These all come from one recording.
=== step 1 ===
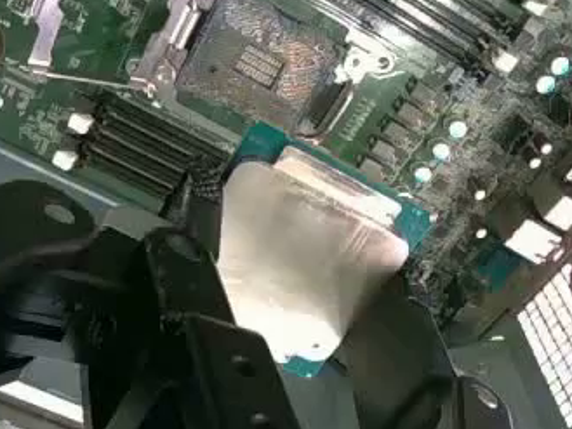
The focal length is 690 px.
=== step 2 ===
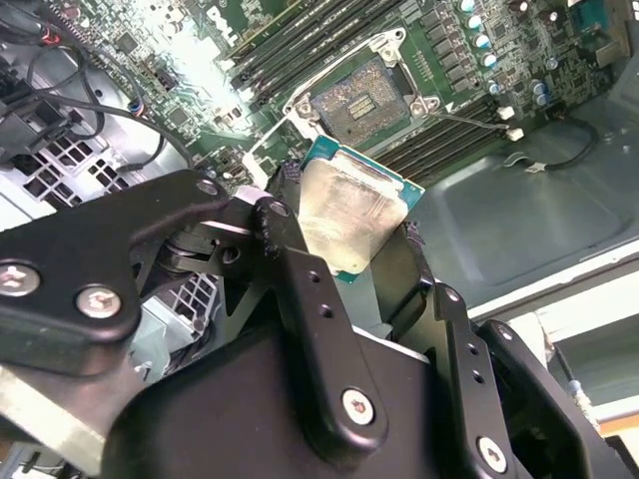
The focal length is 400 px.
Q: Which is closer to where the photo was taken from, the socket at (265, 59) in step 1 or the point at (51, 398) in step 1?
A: the point at (51, 398) in step 1
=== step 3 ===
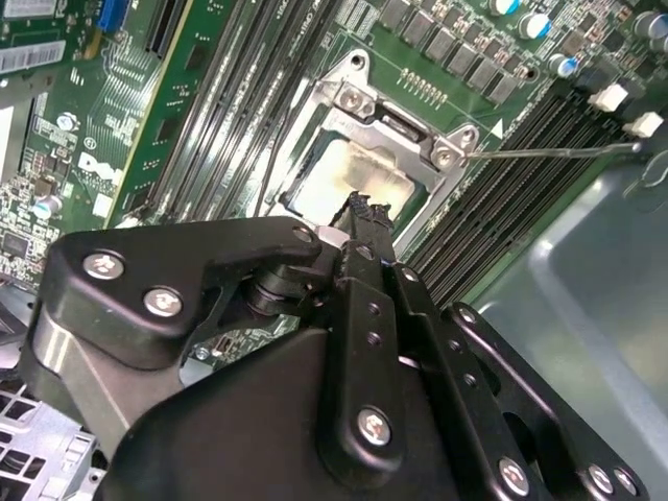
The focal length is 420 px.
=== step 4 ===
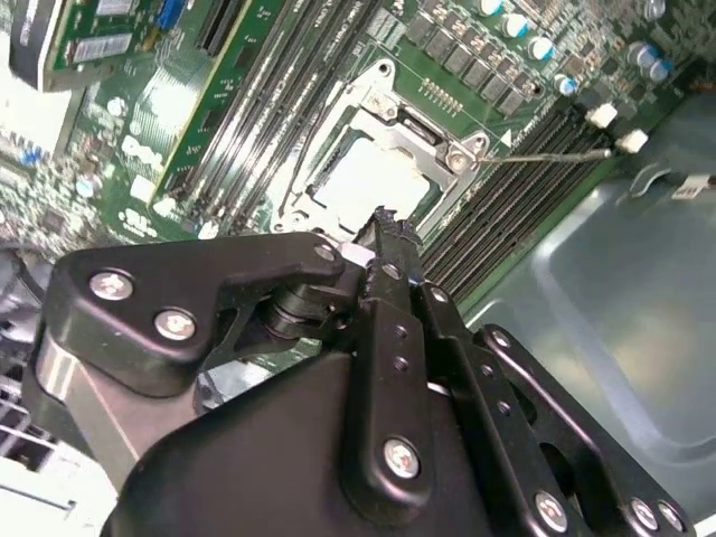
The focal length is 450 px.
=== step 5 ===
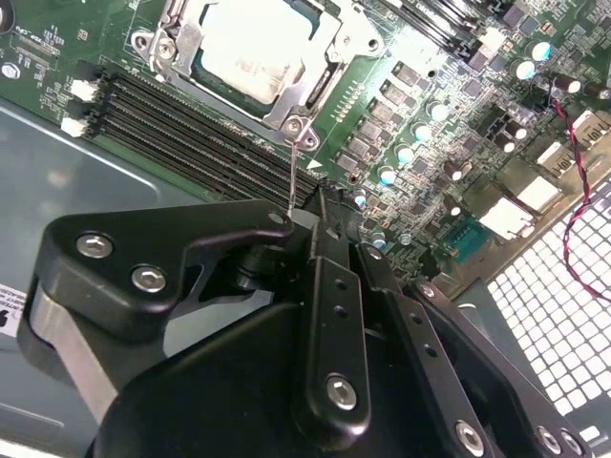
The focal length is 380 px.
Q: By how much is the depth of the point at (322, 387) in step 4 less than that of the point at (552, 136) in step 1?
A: 9.9 inches
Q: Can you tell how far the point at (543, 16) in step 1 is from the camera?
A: 12.0 inches
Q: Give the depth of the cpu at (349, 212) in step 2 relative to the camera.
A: 5.8 inches
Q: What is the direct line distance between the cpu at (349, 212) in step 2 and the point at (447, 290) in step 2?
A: 1.8 inches
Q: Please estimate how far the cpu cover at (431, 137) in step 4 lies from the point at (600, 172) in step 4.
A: 3.4 inches
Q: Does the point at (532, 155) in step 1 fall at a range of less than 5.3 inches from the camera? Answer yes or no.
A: no
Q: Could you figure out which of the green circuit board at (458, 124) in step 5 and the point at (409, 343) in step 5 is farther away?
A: the green circuit board at (458, 124) in step 5
